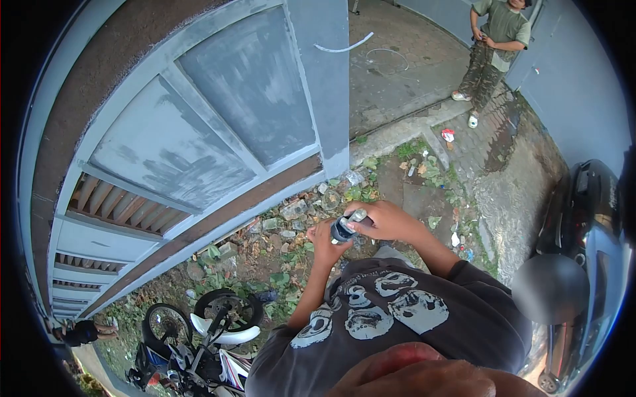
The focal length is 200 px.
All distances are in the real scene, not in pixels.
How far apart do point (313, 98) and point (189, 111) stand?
0.460 m

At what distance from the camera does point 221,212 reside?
4.086ft

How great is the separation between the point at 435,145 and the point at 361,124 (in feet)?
2.304

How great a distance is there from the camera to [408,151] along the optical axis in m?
1.647

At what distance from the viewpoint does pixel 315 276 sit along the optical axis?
0.529m

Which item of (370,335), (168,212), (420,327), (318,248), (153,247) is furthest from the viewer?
(153,247)

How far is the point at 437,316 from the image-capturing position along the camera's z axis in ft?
0.681

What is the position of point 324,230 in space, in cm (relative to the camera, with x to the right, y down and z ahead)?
(-0.7, 8.9, 53.7)

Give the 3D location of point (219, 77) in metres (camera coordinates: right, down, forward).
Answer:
(-0.322, -0.356, 0.471)

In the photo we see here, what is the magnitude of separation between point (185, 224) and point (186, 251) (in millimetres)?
541

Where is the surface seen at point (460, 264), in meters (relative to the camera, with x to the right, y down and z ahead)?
(0.285, 0.145, 0.348)

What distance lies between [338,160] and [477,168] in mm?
1415

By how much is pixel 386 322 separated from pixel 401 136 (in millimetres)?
1659

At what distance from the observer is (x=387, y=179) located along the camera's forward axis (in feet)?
5.276

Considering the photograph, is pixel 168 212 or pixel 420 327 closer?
pixel 420 327

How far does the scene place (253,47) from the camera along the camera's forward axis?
1.444ft

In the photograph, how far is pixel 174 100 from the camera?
1.387 ft

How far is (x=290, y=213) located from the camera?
4.847 feet

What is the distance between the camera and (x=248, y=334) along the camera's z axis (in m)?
1.008

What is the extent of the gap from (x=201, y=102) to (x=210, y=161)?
0.327 metres

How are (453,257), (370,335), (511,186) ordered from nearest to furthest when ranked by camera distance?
(370,335)
(453,257)
(511,186)

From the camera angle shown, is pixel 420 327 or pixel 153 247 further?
pixel 153 247
